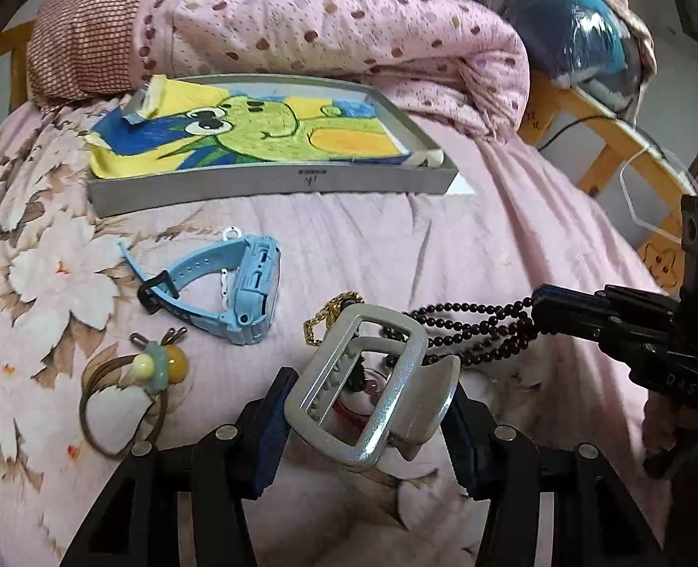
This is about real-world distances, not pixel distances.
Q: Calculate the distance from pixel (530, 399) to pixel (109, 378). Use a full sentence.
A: Taking depth into account, pixel (530, 399) and pixel (109, 378) are 10.1 inches apart.
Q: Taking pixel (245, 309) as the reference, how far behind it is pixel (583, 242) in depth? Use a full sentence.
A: The depth gap between pixel (245, 309) and the farther pixel (583, 242) is 8.1 inches.
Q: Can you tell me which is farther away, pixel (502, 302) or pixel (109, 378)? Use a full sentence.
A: When pixel (502, 302) and pixel (109, 378) are compared by camera distance, the farther is pixel (502, 302).
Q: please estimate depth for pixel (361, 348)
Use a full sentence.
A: The depth of pixel (361, 348) is 4.4 inches.
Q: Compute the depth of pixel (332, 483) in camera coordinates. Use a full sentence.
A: The photo places pixel (332, 483) at a depth of 4.6 inches.
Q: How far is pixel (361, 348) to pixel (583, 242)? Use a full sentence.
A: The straight-line distance between pixel (361, 348) and pixel (583, 242) is 16.2 inches.
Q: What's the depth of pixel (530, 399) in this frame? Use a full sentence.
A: Seen from the camera, pixel (530, 399) lies at a depth of 6.7 inches.
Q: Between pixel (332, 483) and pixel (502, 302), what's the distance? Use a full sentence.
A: In the real scene, pixel (332, 483) and pixel (502, 302) are separated by 7.5 inches, point to point.
